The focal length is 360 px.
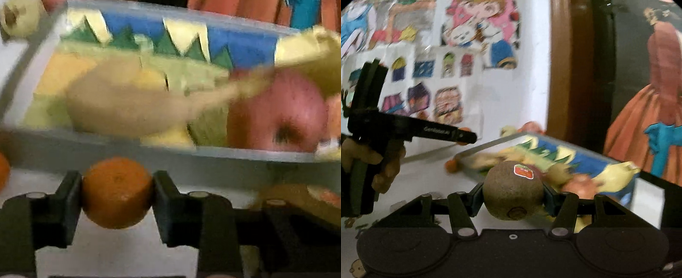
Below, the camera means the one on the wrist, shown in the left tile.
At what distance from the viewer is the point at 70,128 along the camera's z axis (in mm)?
254

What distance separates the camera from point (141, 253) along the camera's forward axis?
190 millimetres

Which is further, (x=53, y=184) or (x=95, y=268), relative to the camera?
(x=53, y=184)

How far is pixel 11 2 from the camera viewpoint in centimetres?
33.0

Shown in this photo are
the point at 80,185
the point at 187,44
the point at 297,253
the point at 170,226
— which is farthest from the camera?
the point at 187,44

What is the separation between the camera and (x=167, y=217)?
12.0 cm

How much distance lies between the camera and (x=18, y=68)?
0.826 ft

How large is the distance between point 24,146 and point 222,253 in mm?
163

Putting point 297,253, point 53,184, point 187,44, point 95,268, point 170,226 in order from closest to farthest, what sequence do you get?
point 297,253
point 170,226
point 95,268
point 53,184
point 187,44

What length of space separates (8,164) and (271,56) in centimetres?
34.3

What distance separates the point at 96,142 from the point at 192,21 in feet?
0.886

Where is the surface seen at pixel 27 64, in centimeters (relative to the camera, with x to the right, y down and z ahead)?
(-11.8, -6.0, 27.2)

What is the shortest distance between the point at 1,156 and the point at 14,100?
62mm

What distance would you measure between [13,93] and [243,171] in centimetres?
16.9

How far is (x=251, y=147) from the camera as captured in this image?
8.74 inches

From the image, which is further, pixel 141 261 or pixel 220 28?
pixel 220 28

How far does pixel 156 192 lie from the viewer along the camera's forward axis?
0.464 feet

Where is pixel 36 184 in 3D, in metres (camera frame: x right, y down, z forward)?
(-0.083, 0.030, 0.211)

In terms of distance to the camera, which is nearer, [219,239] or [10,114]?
[219,239]

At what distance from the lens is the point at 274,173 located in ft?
0.731

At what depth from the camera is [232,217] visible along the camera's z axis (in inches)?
3.98

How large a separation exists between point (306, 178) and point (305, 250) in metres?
0.171

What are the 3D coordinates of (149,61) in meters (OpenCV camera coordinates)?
(-0.021, -0.080, 0.361)
